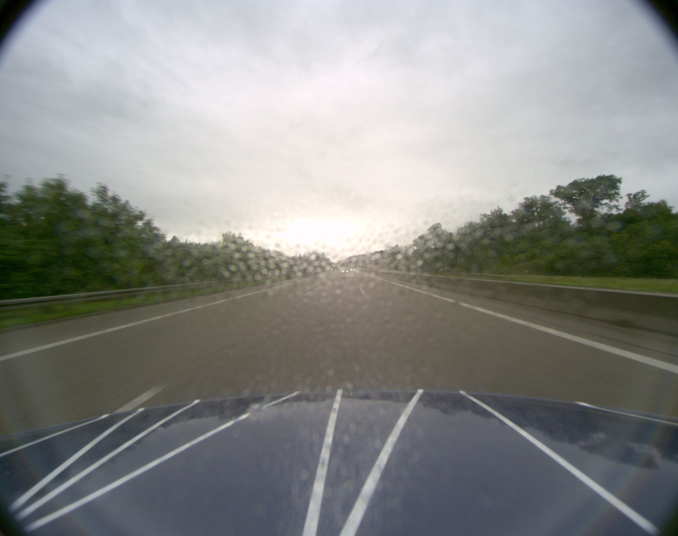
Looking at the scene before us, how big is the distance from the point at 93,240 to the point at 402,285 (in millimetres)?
21055

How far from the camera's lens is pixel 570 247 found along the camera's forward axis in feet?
196

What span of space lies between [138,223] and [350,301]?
2265 centimetres

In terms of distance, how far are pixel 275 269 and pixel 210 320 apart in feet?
242

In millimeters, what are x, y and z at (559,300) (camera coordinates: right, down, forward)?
(7062, 944, 7684)

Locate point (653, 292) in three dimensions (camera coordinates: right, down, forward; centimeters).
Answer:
(2388, 164, 1813)

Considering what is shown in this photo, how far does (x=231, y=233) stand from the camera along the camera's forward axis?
113 feet

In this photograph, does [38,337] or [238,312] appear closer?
[38,337]

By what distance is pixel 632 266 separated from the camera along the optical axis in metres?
49.3

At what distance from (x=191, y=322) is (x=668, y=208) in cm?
13511

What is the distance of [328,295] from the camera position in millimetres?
14770

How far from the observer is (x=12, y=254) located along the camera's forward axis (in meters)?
10.7

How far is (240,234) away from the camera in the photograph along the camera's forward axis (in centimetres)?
3402

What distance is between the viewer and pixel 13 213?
49.8ft

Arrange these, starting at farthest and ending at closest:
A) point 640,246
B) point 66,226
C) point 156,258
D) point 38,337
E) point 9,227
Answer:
point 640,246 > point 156,258 > point 9,227 > point 66,226 > point 38,337

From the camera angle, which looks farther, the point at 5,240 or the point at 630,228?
the point at 630,228

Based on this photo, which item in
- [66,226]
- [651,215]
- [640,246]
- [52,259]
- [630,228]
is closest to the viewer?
[52,259]

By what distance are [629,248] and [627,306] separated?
70.9 meters

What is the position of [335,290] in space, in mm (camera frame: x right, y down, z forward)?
(-392, 1505, 17995)

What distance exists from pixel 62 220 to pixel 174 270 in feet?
29.9

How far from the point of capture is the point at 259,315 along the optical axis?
29.4 ft

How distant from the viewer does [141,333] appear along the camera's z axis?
6660 millimetres

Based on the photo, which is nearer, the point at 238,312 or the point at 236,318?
the point at 236,318
